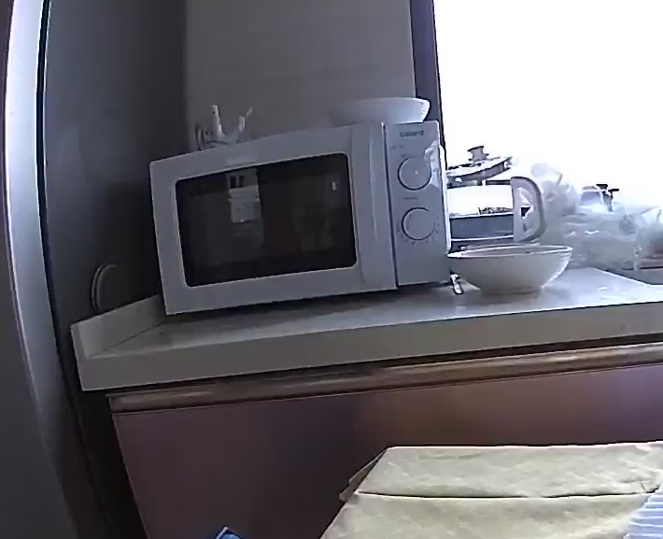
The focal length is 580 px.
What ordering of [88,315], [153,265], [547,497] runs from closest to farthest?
1. [547,497]
2. [88,315]
3. [153,265]

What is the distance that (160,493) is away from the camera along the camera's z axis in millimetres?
703

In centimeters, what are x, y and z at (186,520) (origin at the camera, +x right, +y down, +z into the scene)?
(-20.9, 32.0, 70.1)

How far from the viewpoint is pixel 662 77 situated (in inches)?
47.51

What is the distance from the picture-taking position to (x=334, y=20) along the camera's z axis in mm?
1188

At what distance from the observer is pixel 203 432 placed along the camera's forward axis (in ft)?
2.24

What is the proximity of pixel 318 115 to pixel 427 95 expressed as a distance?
262 mm

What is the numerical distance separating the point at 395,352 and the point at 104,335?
40.7cm

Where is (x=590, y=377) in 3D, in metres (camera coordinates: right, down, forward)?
(0.301, 0.123, 0.612)

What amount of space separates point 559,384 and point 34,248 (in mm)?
663

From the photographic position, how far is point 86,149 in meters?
0.79

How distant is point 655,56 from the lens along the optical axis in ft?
3.96

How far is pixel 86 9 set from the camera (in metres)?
0.77

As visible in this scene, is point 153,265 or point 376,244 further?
point 153,265

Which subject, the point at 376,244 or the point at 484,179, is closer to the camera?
the point at 376,244

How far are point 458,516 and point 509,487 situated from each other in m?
0.05

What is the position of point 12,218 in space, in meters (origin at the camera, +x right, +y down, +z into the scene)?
(-0.387, -0.076, 0.613)

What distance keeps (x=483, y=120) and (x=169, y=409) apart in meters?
0.96

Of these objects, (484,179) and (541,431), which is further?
(484,179)

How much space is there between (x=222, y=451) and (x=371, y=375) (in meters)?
0.21

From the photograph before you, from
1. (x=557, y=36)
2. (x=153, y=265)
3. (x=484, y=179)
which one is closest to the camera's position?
(x=153, y=265)

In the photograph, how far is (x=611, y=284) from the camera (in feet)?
2.46

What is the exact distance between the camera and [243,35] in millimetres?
1211
